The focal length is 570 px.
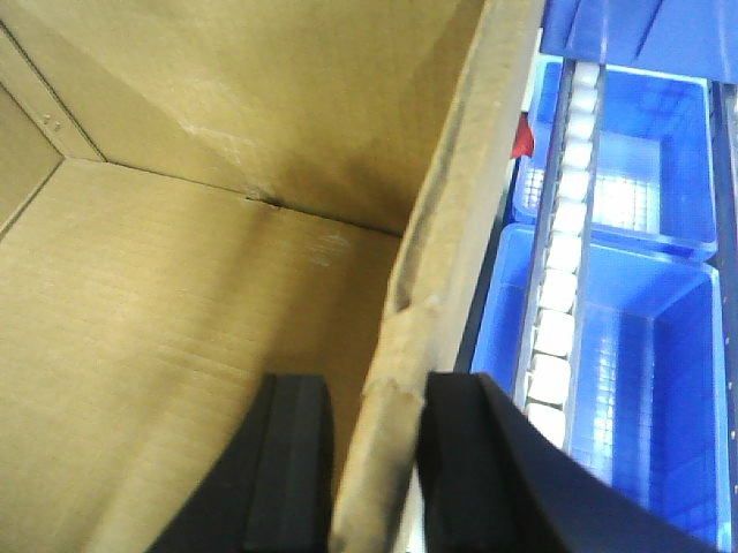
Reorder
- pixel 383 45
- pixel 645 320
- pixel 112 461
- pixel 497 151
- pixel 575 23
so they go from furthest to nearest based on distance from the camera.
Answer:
1. pixel 645 320
2. pixel 575 23
3. pixel 112 461
4. pixel 383 45
5. pixel 497 151

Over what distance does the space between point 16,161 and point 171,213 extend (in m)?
0.115

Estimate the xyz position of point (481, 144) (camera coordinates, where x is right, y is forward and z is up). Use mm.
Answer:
(25, 125, 25)

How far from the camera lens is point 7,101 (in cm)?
36.0

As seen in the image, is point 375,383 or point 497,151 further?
point 497,151

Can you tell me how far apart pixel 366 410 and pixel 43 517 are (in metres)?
0.263

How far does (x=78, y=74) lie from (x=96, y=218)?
0.313 feet

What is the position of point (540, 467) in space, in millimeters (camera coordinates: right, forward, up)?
(24, 79, -29)

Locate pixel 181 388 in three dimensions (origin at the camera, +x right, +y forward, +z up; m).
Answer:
(-0.100, 0.307, -0.070)

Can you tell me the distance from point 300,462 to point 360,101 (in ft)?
0.656

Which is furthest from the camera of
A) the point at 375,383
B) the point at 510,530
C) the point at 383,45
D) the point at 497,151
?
the point at 383,45

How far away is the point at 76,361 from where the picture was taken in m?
0.315

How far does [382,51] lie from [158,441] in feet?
0.714

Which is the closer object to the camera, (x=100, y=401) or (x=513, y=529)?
(x=513, y=529)

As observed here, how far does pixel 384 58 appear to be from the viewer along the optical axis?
22.8cm

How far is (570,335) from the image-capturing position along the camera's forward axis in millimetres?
420

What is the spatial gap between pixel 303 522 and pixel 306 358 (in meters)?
0.236

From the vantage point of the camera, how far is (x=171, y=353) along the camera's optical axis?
1.029ft

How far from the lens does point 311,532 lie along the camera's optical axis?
72 mm

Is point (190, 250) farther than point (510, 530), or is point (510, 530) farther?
point (190, 250)

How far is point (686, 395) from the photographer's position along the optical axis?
85.5 centimetres

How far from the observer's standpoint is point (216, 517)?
0.072 m

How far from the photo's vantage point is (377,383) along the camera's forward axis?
0.102 metres
